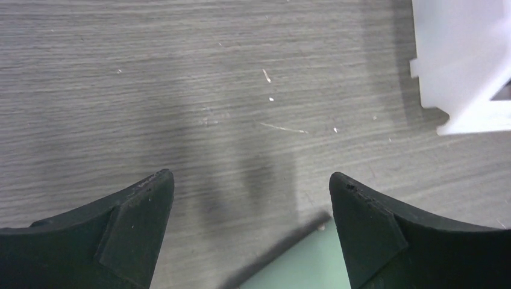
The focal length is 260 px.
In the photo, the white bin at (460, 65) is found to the right of the gripper.
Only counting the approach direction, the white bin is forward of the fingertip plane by 6.9 cm.
